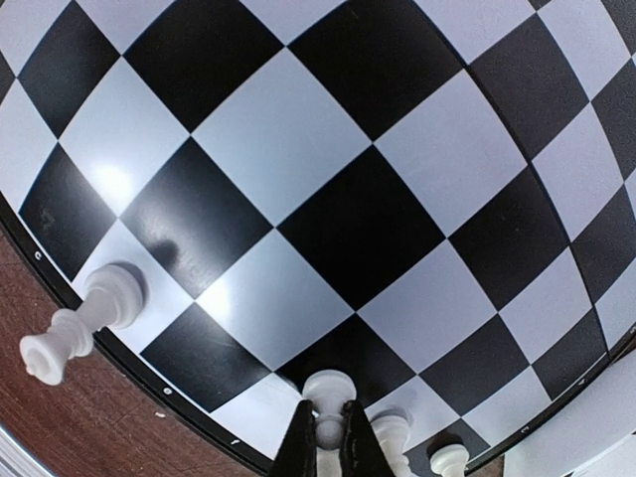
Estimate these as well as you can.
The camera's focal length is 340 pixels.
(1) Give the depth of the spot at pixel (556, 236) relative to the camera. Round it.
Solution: The camera is 0.09 metres from the spot at pixel (556, 236).
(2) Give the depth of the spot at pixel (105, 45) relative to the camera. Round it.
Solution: The camera is 0.07 metres from the spot at pixel (105, 45).
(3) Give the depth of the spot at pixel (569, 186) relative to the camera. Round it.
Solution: The camera is 0.08 metres from the spot at pixel (569, 186).
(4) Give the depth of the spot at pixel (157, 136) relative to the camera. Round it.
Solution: The camera is 0.08 metres from the spot at pixel (157, 136).
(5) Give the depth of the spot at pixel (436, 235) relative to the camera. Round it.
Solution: The camera is 0.08 metres from the spot at pixel (436, 235).
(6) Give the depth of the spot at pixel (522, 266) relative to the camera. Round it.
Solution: The camera is 0.09 metres from the spot at pixel (522, 266).
